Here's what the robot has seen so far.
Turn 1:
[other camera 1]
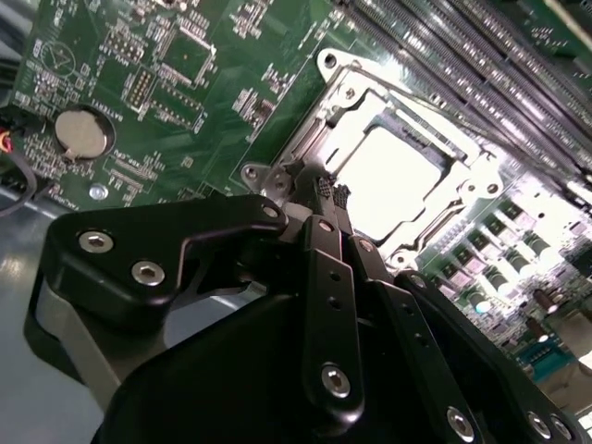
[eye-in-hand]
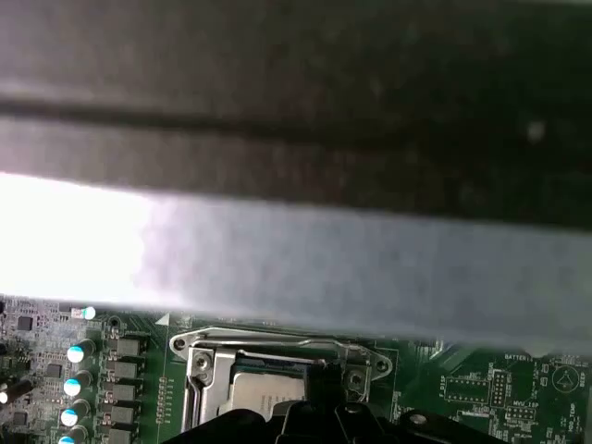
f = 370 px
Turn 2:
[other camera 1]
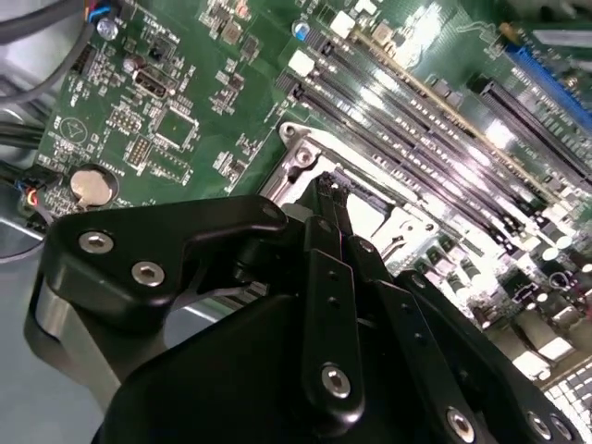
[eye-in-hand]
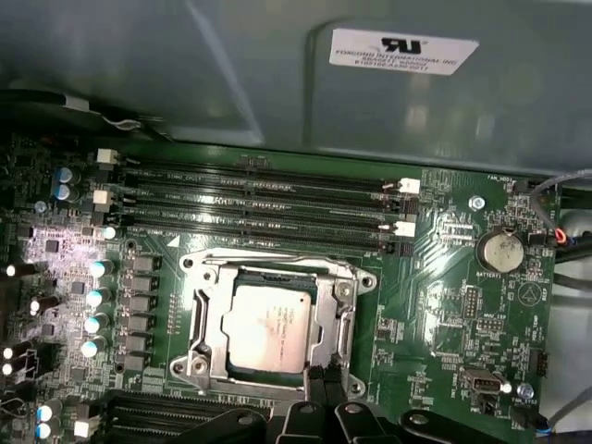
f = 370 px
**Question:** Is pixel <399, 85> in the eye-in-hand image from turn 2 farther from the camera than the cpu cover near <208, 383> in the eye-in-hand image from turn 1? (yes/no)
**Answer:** No

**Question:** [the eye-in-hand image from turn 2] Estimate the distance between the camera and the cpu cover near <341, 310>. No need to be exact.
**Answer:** Roughly 7 inches

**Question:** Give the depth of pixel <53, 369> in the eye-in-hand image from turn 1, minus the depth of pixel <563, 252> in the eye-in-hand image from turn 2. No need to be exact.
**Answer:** -1 inch

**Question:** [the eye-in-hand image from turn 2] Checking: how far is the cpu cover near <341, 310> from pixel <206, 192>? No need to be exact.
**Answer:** Roughly 4 inches

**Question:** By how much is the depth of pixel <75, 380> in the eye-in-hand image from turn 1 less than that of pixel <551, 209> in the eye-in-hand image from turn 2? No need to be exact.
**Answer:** 1 inch

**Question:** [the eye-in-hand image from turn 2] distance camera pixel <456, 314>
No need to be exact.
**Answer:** Roughly 7 inches

